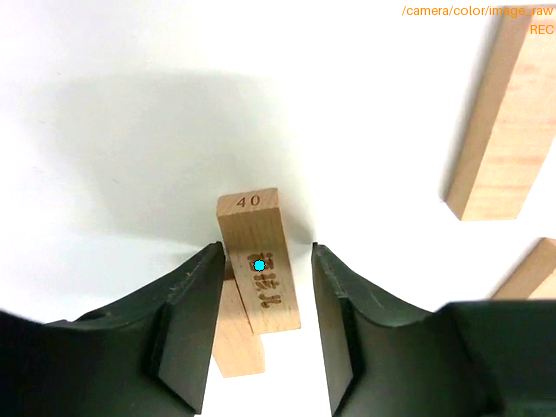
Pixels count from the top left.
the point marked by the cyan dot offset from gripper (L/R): 0.1 in to the left
